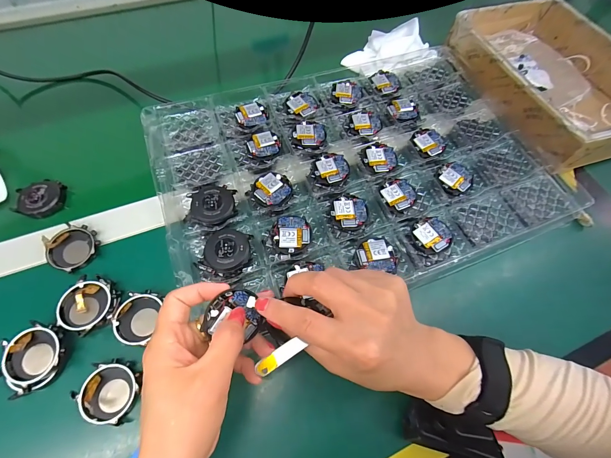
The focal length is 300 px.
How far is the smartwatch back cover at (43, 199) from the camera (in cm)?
33.5
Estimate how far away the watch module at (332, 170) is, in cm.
34.6
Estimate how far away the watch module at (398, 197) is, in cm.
33.5
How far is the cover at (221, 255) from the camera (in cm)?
29.4
